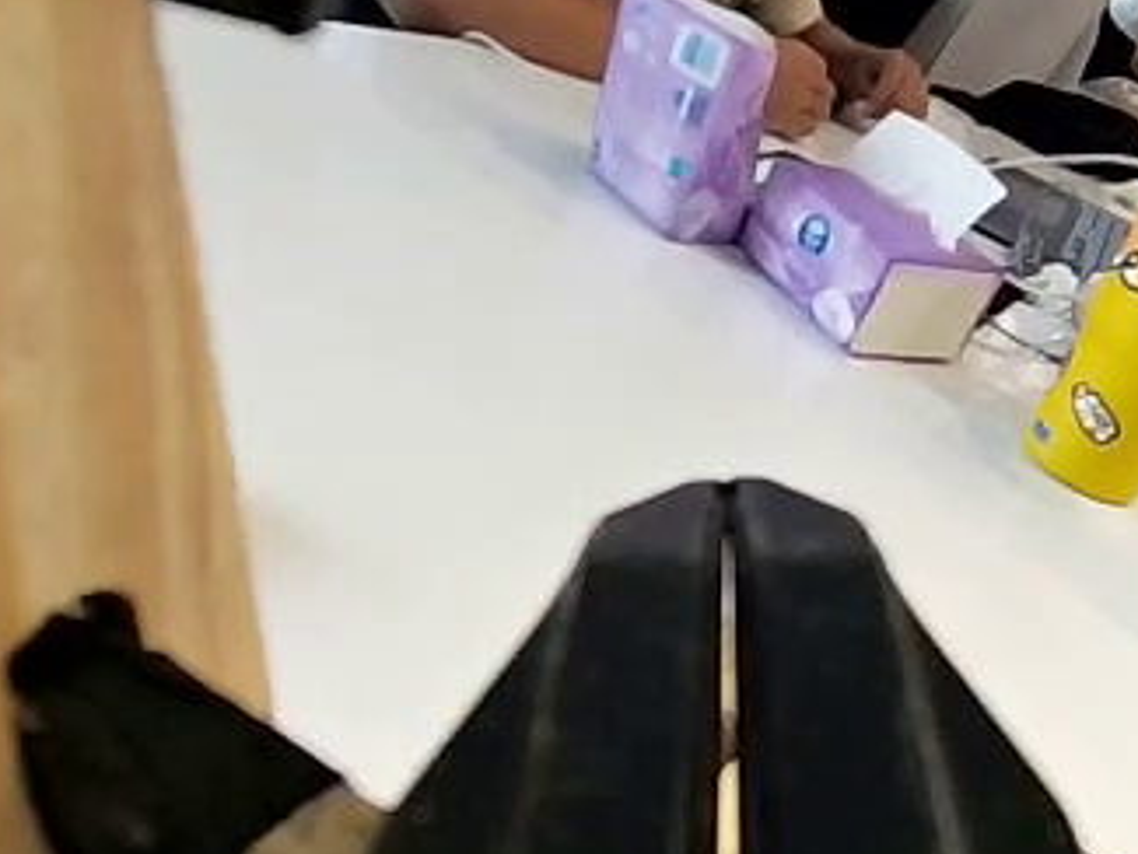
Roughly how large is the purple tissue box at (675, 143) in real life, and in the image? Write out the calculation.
Actual size ≈ 12.3 cm
Opposite edges: (658, 228), (706, 2)
Size in pixels = sqrt((706 - 658)^2 + (228 - 2)^2) = 231 px
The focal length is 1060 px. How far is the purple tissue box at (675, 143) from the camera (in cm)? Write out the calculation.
Distance from the camera = focal length * actual size / size in pixels = 1060 * 12.3 / 231 = 56.4 cm
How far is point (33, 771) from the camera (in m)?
0.081
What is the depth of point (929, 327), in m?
0.592
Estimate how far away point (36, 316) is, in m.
0.082
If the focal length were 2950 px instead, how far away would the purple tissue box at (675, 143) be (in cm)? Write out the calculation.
Distance from the camera = focal length * actual size / size in pixels = 2950 * 12.3 / 231 = 157.1 cm
